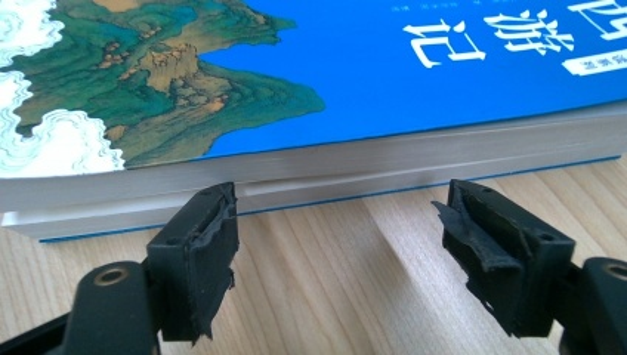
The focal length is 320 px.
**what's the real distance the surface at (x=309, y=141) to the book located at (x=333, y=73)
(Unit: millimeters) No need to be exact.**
Approx. 34 millimeters

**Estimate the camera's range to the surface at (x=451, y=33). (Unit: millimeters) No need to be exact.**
Approx. 140 millimeters

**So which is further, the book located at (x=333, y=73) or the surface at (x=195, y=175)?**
The book located at (x=333, y=73)

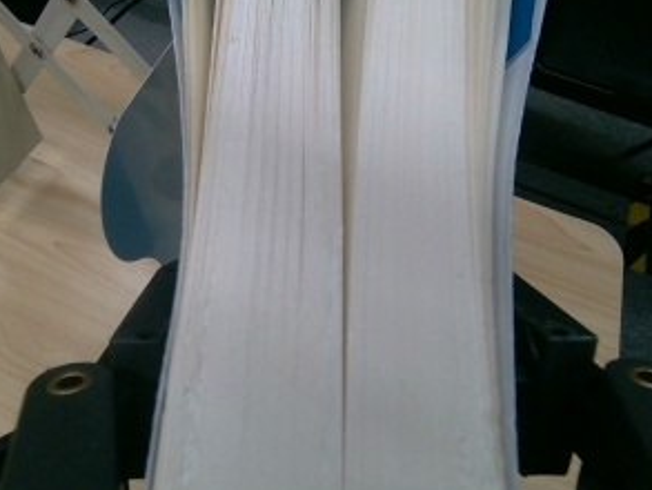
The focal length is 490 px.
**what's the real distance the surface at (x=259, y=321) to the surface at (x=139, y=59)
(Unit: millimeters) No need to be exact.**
Approx. 236 millimeters

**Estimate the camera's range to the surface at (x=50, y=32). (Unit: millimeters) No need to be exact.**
Approx. 249 millimeters

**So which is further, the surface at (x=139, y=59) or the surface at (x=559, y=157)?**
The surface at (x=559, y=157)

